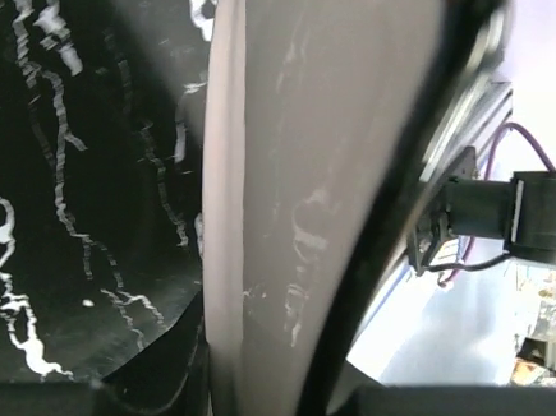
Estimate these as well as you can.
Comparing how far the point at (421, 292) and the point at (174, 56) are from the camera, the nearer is the point at (174, 56).
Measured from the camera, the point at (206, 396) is 9.4 cm away.
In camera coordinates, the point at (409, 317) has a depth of 52.8 cm.
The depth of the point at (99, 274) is 22.4 cm.
